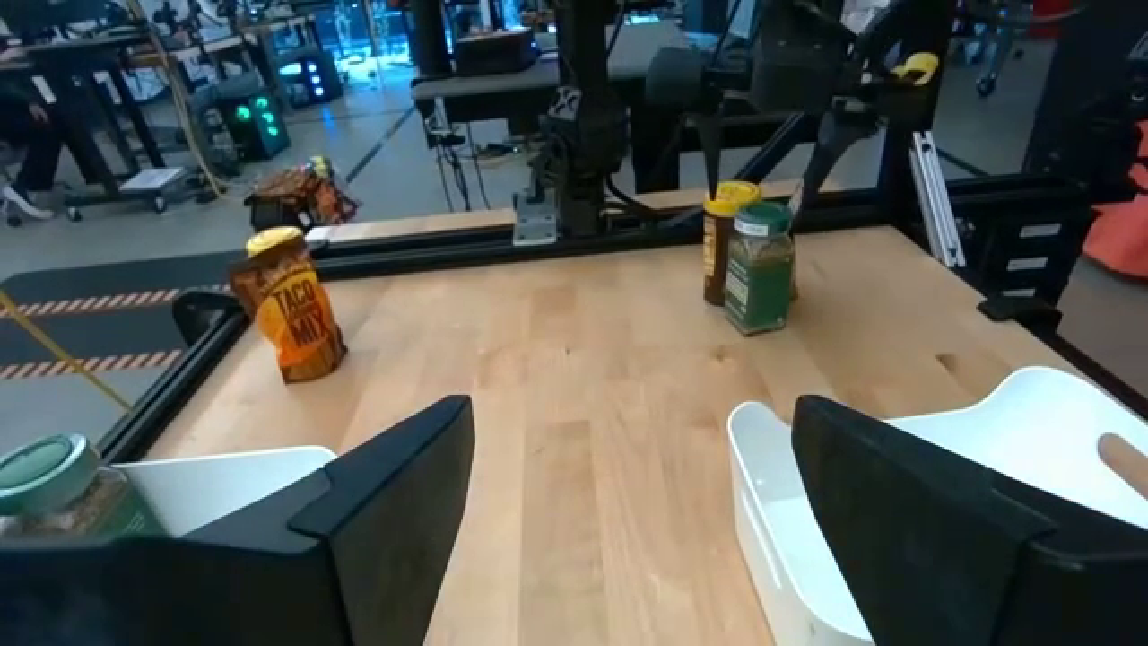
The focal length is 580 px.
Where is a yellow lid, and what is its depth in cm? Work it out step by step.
Location: (739, 194)
Endpoints: (713, 199), (759, 199)
Size in pixels = 759 - 713 = 46 px
Actual size ~ 3.9 cm
Depth = focal length * actual size / size in pixels = 580 * 3.9 / 46 = 49.2 cm
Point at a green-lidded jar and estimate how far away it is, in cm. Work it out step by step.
Location: (759, 279)
Endpoints: (753, 333), (766, 203)
Size in pixels = sqrt((766 - 753)**2 + (333 - 203)**2) = 131 px
Actual size ~ 11.1 cm
Depth = focal length * actual size / size in pixels = 580 * 11.1 / 131 = 49.1 cm
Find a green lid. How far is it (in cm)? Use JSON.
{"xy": [49, 467], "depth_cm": 27.8}
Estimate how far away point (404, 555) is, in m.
0.075
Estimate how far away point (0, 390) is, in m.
2.188
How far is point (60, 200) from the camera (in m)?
3.838
